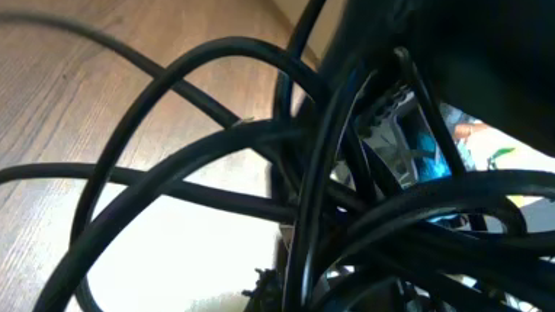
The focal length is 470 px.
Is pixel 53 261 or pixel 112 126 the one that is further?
pixel 112 126

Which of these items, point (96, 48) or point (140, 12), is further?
point (140, 12)

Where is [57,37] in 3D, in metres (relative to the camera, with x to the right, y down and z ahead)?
(-0.194, -0.106, 0.421)

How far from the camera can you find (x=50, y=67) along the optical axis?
404 millimetres

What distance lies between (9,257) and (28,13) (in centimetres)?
20.8

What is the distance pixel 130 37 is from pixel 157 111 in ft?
0.28

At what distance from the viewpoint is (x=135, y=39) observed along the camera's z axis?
20.01 inches

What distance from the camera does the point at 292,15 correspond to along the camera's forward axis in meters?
0.88

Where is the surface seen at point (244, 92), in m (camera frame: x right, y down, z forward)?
(-0.045, -0.090, 0.662)

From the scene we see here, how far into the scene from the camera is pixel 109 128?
436 millimetres

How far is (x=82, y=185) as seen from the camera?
1.282ft

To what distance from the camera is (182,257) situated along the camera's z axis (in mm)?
455

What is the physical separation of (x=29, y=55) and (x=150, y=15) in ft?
0.59

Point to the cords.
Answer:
[270, 205]

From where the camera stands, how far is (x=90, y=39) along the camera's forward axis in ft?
1.49

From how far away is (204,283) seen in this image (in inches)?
18.41

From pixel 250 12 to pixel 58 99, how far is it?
0.43m

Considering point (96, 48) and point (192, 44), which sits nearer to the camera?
point (96, 48)
